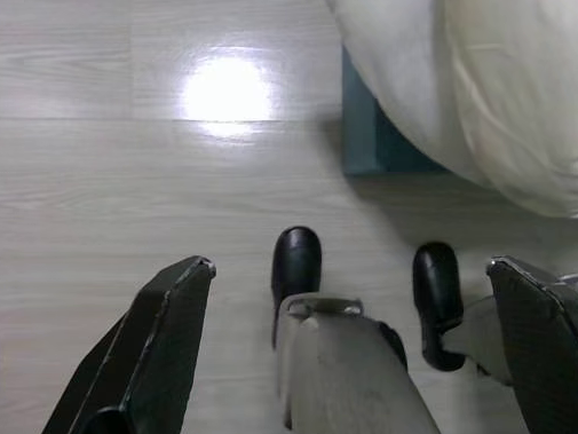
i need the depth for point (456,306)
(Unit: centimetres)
62.9 cm, roughly.
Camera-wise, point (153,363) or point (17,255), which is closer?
The closer one is point (153,363).
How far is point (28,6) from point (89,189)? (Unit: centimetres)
Best guess: 25.4 cm.
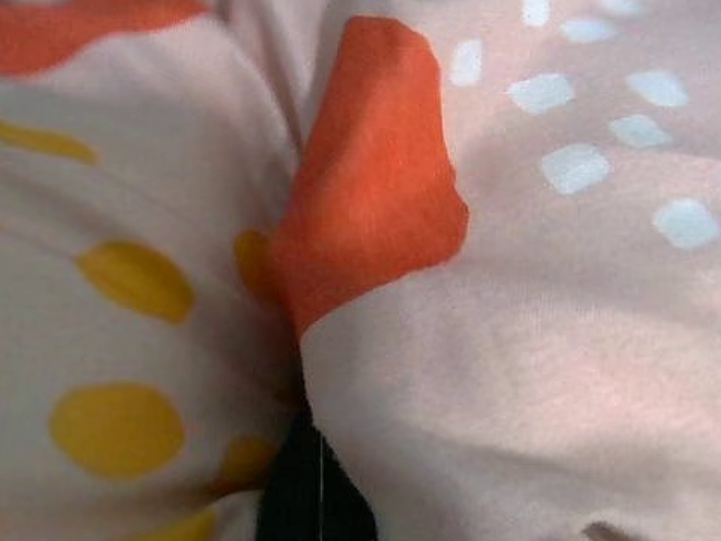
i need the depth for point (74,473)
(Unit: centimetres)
6.5 cm, roughly.
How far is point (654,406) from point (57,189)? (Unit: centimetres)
Best guess: 7.7 cm.
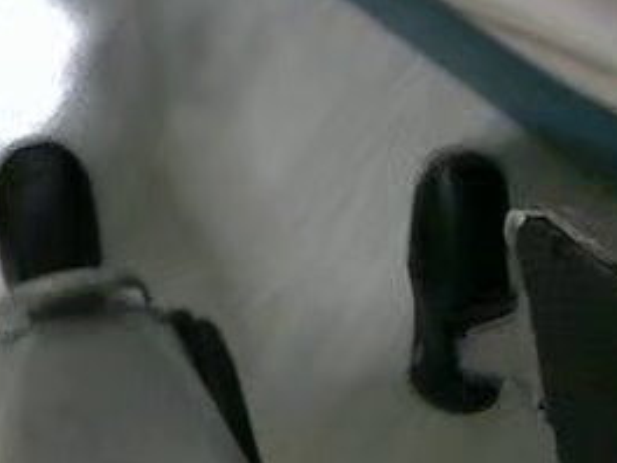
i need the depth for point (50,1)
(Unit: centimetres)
59.3 cm, roughly.
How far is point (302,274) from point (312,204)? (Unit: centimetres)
Best guess: 4.9 cm.
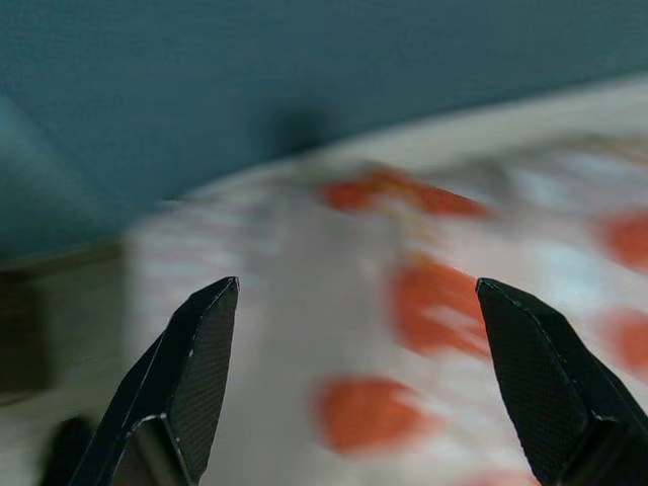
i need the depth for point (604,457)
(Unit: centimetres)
6.8 cm, roughly.
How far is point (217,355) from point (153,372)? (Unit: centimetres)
Best guess: 2.1 cm.
